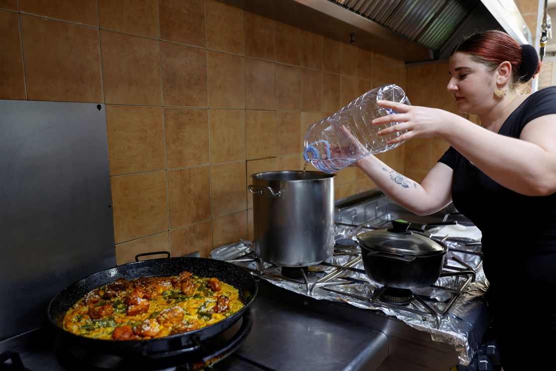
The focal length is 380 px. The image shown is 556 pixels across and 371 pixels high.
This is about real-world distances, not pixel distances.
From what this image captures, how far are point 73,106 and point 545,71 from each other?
374 cm

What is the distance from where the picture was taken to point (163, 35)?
129 cm

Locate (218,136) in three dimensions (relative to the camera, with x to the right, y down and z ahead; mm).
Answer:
(-237, -195, 1525)

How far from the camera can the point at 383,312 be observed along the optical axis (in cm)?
103

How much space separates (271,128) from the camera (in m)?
1.79

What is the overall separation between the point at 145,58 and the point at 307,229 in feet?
2.50

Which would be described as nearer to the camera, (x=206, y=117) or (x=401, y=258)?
(x=401, y=258)

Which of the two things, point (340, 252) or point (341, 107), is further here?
point (341, 107)

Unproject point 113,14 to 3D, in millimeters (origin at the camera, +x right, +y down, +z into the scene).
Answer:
(-494, -513, 1144)

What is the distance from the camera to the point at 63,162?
105 cm

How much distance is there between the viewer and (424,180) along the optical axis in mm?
1395

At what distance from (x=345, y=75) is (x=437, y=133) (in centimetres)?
149

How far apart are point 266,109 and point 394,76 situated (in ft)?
4.74

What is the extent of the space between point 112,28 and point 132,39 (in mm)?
69

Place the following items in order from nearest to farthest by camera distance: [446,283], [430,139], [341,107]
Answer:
[446,283], [341,107], [430,139]

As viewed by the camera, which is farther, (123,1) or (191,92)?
(191,92)

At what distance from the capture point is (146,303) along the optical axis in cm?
96

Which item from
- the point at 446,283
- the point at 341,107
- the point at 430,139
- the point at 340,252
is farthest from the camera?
the point at 430,139

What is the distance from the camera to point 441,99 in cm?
282

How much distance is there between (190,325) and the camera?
863 mm

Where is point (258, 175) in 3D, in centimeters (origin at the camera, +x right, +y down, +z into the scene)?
(-7, -4, 137)

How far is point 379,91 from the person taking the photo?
4.95 ft

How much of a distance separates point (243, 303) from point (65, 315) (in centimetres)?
42
